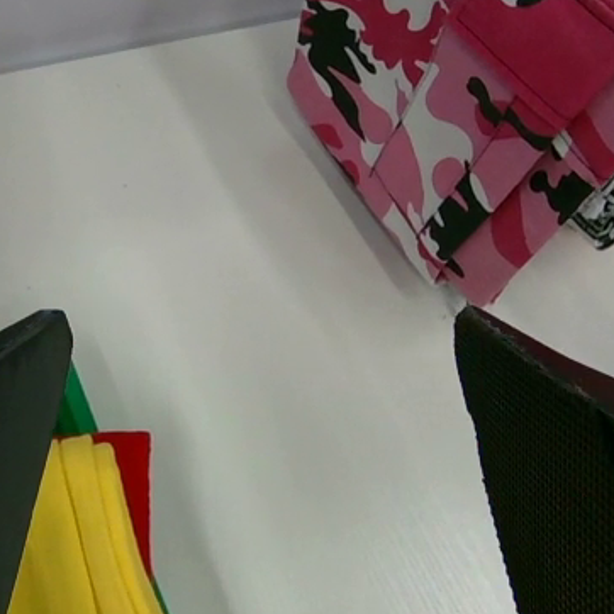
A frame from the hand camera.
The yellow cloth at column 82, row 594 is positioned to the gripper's left.
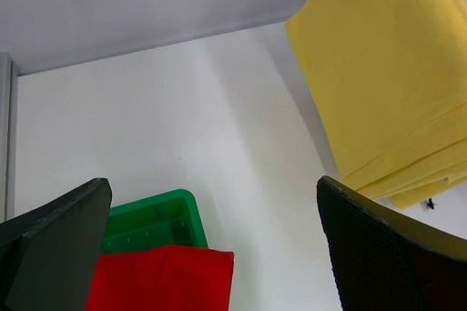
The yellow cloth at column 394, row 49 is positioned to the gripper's right.
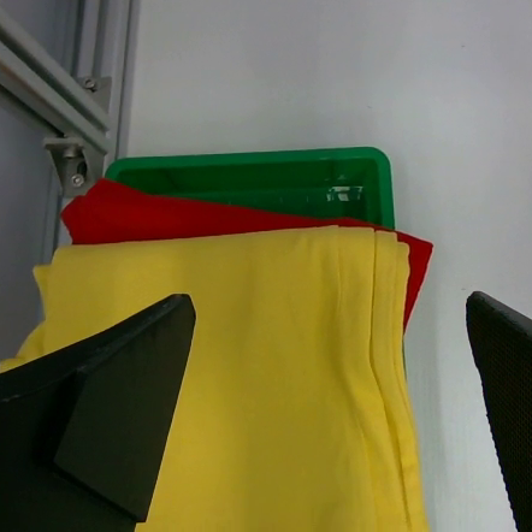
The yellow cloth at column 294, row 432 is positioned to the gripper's left.
